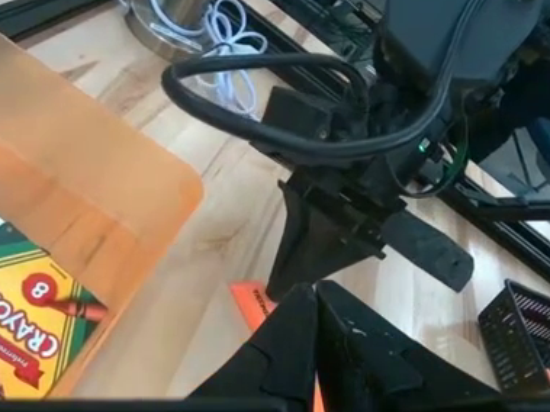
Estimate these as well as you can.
> Depth-wise, how much farther is point x=211, y=356 than point x=431, y=366?
Options: 39.2 centimetres | 22.5 centimetres | 68.0 centimetres | 118.3 centimetres
22.5 centimetres
> Depth-wise, how much farther is point x=546, y=280 than point x=283, y=345?
Options: 57.3 centimetres | 124.1 centimetres
57.3 centimetres
> which one closer to camera, point x=277, y=354 or point x=185, y=132?
Options: point x=185, y=132 | point x=277, y=354
point x=277, y=354
